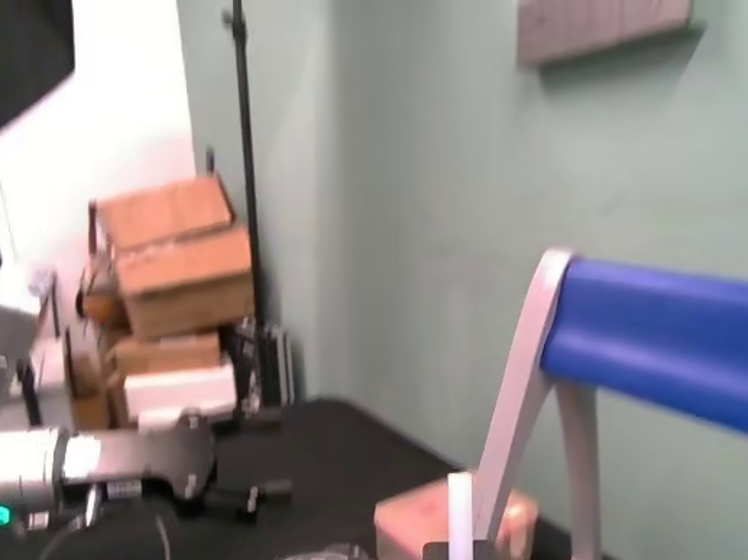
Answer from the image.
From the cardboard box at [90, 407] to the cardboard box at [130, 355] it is 53.2 cm.
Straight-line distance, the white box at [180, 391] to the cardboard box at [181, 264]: 38.3 cm.
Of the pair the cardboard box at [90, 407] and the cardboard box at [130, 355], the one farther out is the cardboard box at [90, 407].
